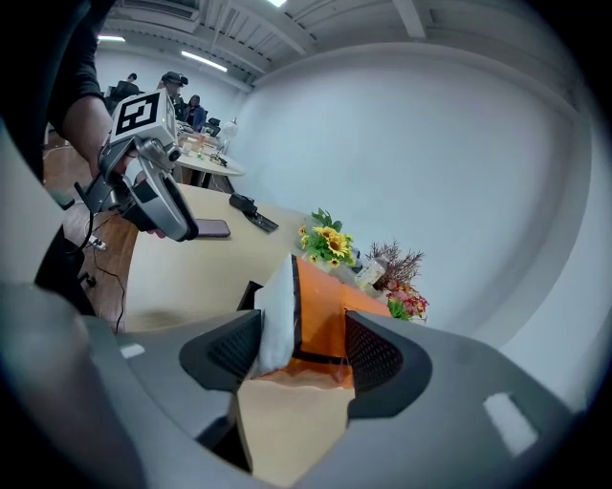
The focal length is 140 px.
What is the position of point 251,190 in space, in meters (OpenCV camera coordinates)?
(-0.770, -0.744, 1.931)

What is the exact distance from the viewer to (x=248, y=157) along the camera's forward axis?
7.081 feet

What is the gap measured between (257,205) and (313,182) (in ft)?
2.098

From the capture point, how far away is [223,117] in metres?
3.085

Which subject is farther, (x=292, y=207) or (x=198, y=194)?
(x=292, y=207)

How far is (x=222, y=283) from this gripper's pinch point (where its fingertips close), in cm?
26.4

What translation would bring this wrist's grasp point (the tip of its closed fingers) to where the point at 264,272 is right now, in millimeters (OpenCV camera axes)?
(-110, 34, 290)

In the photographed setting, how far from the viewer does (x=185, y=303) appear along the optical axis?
0.211 m

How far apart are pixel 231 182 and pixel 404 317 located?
322.0cm

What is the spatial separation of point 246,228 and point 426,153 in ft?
3.519

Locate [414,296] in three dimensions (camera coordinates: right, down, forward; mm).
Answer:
(358, 179, 390)

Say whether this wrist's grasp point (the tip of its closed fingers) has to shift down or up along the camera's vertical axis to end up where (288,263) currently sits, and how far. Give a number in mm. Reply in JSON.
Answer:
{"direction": "up", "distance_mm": 38}

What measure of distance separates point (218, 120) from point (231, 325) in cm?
493.6

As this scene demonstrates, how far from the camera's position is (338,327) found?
8.5 centimetres

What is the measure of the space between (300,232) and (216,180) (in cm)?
323.1

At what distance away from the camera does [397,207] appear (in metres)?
0.764

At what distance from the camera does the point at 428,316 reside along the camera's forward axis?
60.0cm

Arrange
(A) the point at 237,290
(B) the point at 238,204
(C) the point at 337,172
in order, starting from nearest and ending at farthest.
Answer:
(A) the point at 237,290, (B) the point at 238,204, (C) the point at 337,172

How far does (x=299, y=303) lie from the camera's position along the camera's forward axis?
8.3 centimetres

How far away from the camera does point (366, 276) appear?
0.434 metres

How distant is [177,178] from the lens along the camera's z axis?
4.185 feet

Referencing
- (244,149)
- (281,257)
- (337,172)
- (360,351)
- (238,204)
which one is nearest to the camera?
(360,351)

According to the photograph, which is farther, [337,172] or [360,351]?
[337,172]

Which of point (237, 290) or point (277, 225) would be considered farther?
point (277, 225)

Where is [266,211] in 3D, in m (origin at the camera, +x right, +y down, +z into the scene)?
(-0.210, -0.164, 0.745)

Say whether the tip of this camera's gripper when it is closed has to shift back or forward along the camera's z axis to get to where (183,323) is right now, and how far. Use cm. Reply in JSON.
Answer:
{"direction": "forward", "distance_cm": 7.5}

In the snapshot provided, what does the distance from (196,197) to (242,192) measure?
186.7 centimetres
